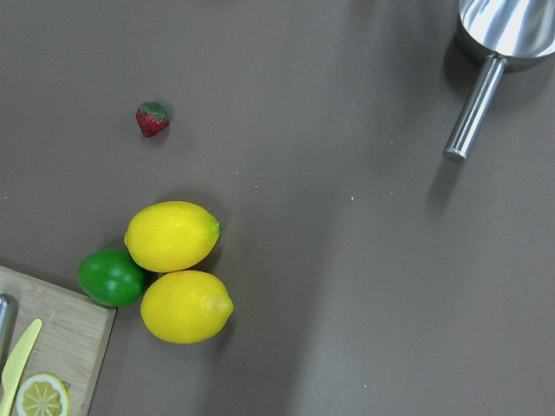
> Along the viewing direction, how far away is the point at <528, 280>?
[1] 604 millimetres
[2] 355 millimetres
[2] 355 millimetres
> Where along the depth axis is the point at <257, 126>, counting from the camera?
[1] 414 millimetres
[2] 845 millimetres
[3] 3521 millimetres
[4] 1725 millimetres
[1] 414 millimetres
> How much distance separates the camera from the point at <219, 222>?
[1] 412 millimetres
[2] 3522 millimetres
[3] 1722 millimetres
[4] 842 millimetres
[1] 412 millimetres
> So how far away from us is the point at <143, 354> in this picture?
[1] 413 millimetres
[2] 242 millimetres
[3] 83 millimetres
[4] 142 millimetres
[1] 413 millimetres
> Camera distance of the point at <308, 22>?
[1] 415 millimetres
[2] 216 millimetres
[1] 415 millimetres
